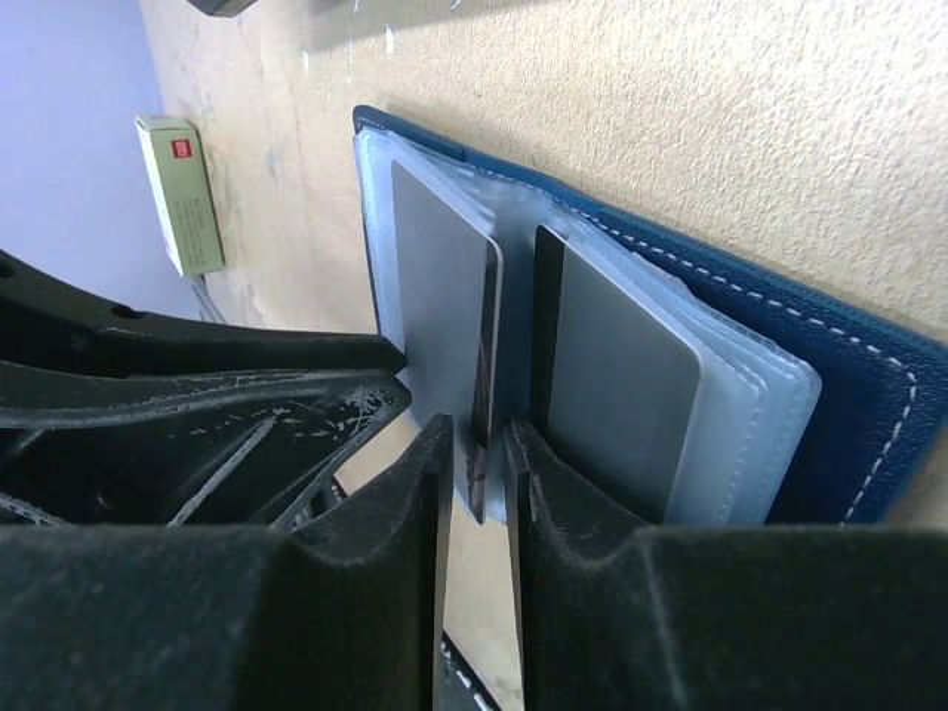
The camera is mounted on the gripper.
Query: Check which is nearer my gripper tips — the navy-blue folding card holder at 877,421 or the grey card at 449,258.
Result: grey card
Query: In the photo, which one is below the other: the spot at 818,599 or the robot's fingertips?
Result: the spot at 818,599
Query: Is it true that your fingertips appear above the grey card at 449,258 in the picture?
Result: no
